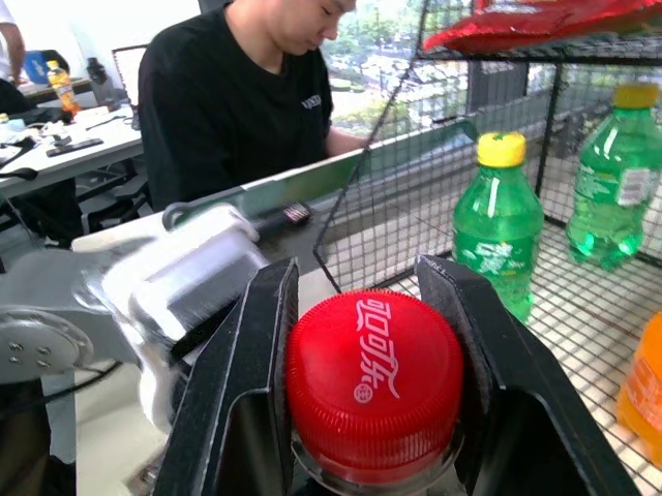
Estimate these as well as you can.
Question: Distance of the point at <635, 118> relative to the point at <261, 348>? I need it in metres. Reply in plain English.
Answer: The segment joining the point at <261, 348> and the point at <635, 118> has a length of 0.377 m.

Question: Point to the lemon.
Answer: I don't see any lemon in this image.

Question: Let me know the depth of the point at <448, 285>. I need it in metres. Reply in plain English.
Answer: The point at <448, 285> appears at a camera distance of 0.079 m.

